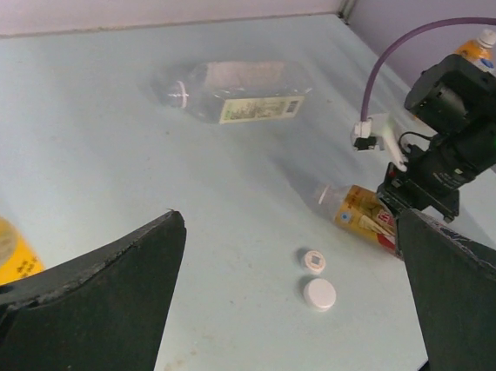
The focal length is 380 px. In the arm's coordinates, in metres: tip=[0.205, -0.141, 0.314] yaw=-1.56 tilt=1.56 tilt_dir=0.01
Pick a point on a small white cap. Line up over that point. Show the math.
Small white cap: at (320, 295)
Going straight down, the gripper lands at: (192, 370)
Error right in the image ≈ 0.142 m
Error up in the image ≈ 0.091 m
Image right, in the arm's axes = (cos(yaw), sin(yaw)) = (cos(-1.56), sin(-1.56)) = (0.011, -1.000)
Image up, in the arm's axes = (-sin(yaw), cos(yaw)) = (1.000, 0.011)
Move = error right · image right + error up · image up = 0.142 · (0.011, -1.000) + 0.091 · (1.000, 0.011) = (0.093, -0.141) m
Target = tip + move = (0.205, -0.141) + (0.093, -0.141) = (0.298, -0.282) m
Distance to move = √(0.093² + (-0.141)²) = 0.169 m
Lined up before the move (within 0.02 m)? 0.169 ≥ 0.02, so no
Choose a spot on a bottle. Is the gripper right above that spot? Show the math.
Bottle: at (231, 91)
Going straight down, the gripper lands at: (192, 370)
Error right in the image ≈ -0.010 m, after correcting for the viewing angle (in raw pixels, the point is right of the landing spot)
Error up in the image ≈ 0.368 m
Image right, in the arm's axes = (cos(yaw), sin(yaw)) = (cos(-1.56), sin(-1.56)) = (0.011, -1.000)
Image up, in the arm's axes = (-sin(yaw), cos(yaw)) = (1.000, 0.011)
Move = error right · image right + error up · image up = -0.010 · (0.011, -1.000) + 0.368 · (1.000, 0.011) = (0.368, 0.014) m
Target = tip + move = (0.205, -0.141) + (0.368, 0.014) = (0.573, -0.127) m
Distance to move = √(0.368² + 0.014²) = 0.368 m
Lined up (within 0.02 m)? 0.368 ≥ 0.02, so no
